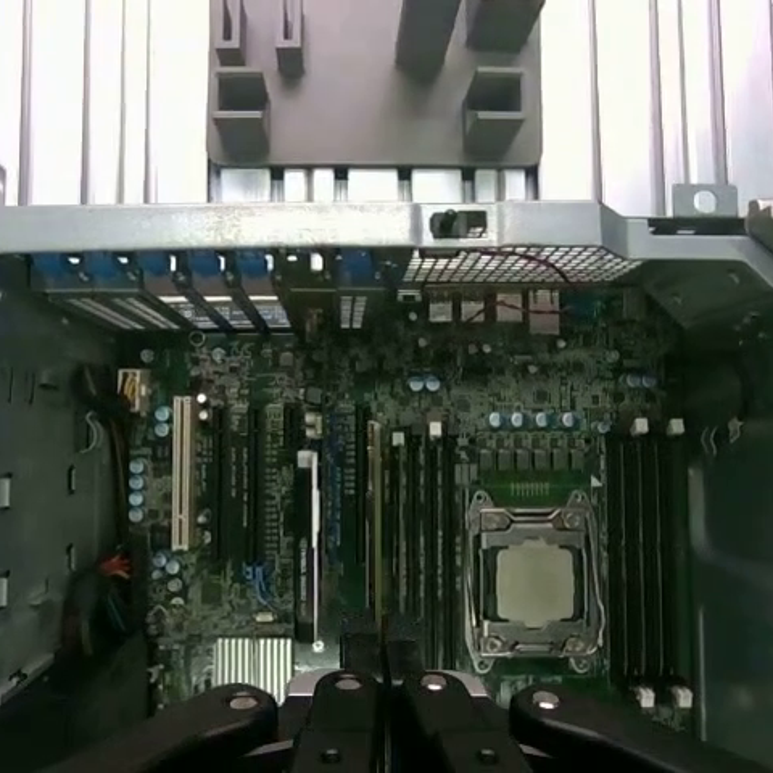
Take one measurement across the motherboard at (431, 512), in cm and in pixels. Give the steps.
Real size ≈ 31.6 cm
Endpoints: (130, 522), (682, 505)
Apparent size = sqrt((682 - 130)^2 + (522 - 505)^2) = 552 px
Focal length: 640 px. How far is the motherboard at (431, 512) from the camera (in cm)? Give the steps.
Depth = focal length * real size / apparent size = 640 * 31.6 / 552 = 36.6 cm
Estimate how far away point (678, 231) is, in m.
0.24
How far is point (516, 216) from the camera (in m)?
0.22
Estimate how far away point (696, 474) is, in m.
0.36
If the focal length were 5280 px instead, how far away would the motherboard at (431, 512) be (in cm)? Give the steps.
Depth = focal length * real size / apparent size = 5280 * 31.6 / 552 = 302.3 cm
